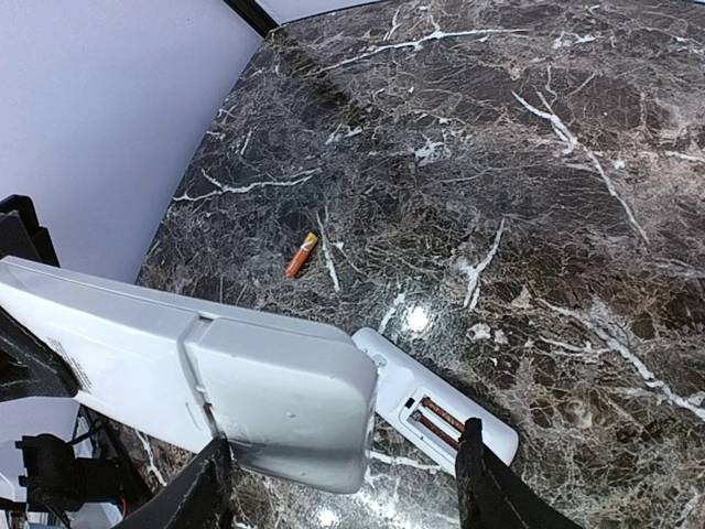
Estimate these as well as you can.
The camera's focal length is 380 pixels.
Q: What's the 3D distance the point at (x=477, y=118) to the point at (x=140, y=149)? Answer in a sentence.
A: The Euclidean distance from the point at (x=477, y=118) to the point at (x=140, y=149) measures 491 mm.
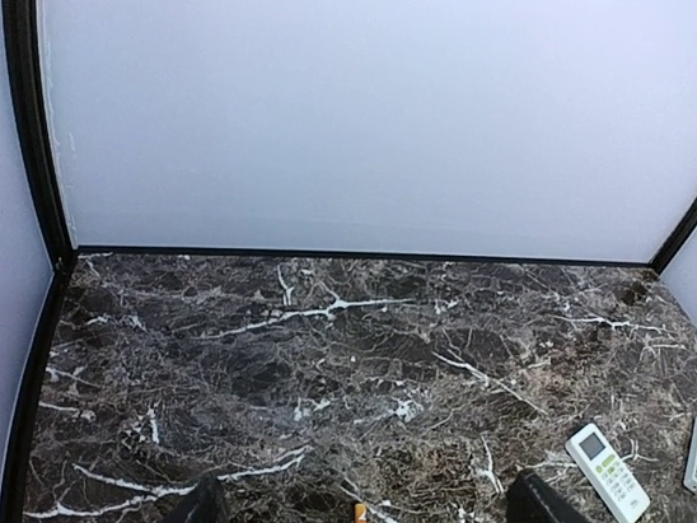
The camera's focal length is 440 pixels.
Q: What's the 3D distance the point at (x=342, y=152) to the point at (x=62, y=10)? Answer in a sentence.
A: The Euclidean distance from the point at (x=342, y=152) to the point at (x=62, y=10) measures 378 mm.
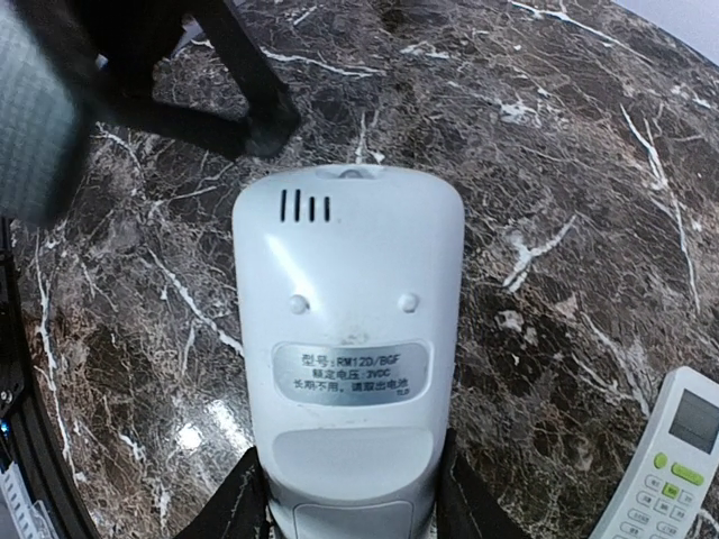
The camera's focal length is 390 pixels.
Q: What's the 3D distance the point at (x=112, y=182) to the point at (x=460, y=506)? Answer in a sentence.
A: The Euclidean distance from the point at (x=112, y=182) to the point at (x=460, y=506) measures 400 mm.
